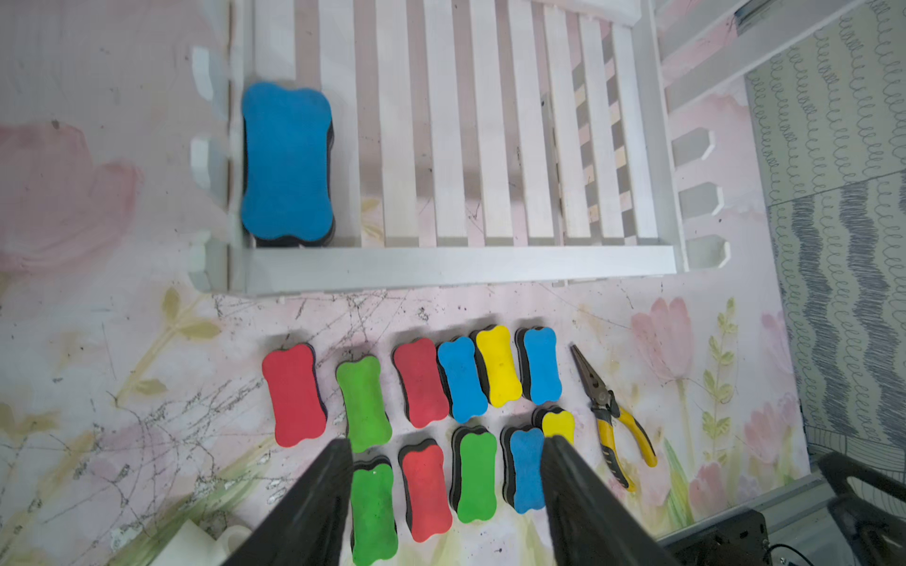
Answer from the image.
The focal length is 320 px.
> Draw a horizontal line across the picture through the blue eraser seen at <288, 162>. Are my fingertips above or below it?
below
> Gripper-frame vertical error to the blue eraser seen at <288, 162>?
6.6 cm up
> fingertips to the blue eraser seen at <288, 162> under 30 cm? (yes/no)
yes
